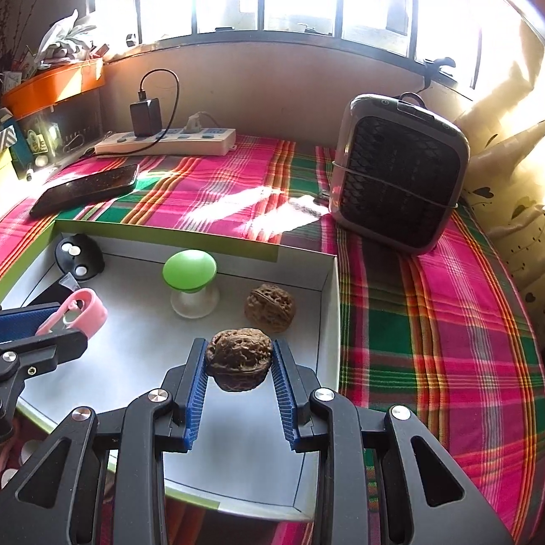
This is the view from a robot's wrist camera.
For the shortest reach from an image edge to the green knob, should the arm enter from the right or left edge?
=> Left
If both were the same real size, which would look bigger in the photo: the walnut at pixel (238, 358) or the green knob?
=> The walnut
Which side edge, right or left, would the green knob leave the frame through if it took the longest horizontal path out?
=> Right
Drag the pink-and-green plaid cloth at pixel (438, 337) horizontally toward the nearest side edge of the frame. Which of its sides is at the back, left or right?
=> Left
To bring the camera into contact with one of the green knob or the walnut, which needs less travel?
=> The walnut
